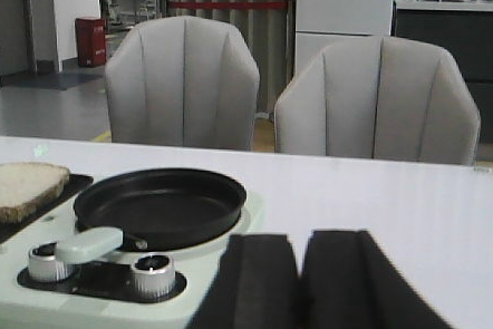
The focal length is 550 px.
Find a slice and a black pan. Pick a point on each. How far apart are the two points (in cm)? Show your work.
Slice: pixel (3, 194), depth ≈ 55.5 cm
Black pan: pixel (167, 209), depth ≈ 56.6 cm
Offset in the image plane ≈ 16.2 cm
Depth offset = 56.6 − 55.5 = 1.1 cm
Straight-line distance = √(offset in the image plane² + depth offset²) = √(16.2² + 1.1²) = 16.2 cm
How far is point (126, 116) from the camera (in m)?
1.749
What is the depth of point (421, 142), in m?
1.309
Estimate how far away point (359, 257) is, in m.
0.105
